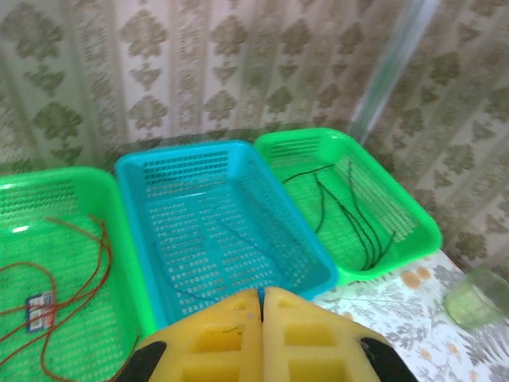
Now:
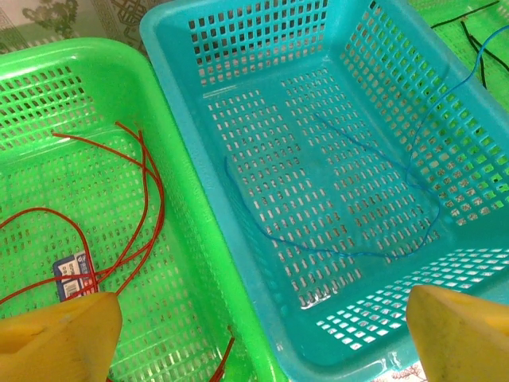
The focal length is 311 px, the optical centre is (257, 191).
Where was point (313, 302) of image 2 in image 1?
hidden
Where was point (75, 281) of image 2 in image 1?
[39, 310]
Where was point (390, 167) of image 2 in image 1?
[259, 253]
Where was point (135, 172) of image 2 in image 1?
[95, 245]
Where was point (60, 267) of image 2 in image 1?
[30, 301]
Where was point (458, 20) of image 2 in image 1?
[313, 172]
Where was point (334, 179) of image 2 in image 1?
[223, 258]
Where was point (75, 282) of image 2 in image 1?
[39, 310]
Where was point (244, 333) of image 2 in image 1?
[144, 320]
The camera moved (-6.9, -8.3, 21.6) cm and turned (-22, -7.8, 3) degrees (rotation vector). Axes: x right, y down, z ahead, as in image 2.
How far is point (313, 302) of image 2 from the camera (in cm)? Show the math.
Same point in image 1: hidden, so can't triangulate
Estimated depth ~ 29.6 cm
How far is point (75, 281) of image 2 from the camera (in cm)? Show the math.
Same point in image 1: (39, 310)
Lens distortion: small
Without the rotation = (39, 310) rotated by (22, 7.8, -3) degrees = (112, 190)
Shift in y = 190 - 281 = -91 px
Pixels from centre = 190 - 191 = -1 px
Depth = (focal length * move down - pixels from centre * move ahead) / shift = (311 * (-8.3) - (-1) * 21.6) / (-91) = (-2581.3 - (-21.6)) / (-91) = -2559.7 / (-91) = 28.1 cm
